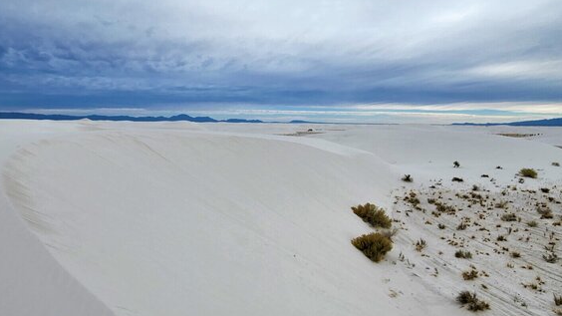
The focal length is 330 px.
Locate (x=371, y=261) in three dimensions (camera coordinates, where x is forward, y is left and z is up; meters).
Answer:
(7.30, -2.10, -2.34)

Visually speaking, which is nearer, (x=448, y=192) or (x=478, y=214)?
(x=478, y=214)

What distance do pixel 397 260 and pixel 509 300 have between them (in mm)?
2237

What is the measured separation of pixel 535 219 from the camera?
10.7 metres

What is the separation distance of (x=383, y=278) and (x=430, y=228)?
428 cm

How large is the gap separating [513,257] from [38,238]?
9.43 metres

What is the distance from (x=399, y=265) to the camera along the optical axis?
7259 mm

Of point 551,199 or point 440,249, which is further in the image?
point 551,199

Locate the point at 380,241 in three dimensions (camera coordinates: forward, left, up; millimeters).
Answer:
(7692, -2422, -1990)

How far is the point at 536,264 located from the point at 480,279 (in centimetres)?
196

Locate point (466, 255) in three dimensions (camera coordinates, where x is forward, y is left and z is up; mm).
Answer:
(7773, -4578, -2375)

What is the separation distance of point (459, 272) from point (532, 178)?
558 inches

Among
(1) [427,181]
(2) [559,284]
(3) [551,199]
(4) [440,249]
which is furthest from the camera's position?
(1) [427,181]

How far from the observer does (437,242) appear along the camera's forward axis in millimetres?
8793

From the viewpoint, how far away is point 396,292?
6.10 meters

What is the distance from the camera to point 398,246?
27.5 feet

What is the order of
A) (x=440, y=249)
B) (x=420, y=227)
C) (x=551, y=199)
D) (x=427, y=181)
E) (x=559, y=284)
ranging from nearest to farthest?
(x=559, y=284), (x=440, y=249), (x=420, y=227), (x=551, y=199), (x=427, y=181)

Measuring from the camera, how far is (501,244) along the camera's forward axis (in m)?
8.64

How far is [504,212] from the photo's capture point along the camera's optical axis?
11513 millimetres

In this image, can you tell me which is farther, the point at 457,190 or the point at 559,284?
the point at 457,190

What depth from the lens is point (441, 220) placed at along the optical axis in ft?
35.2

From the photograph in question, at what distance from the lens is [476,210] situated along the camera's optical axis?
11.8 m

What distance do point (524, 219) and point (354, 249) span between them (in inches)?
283
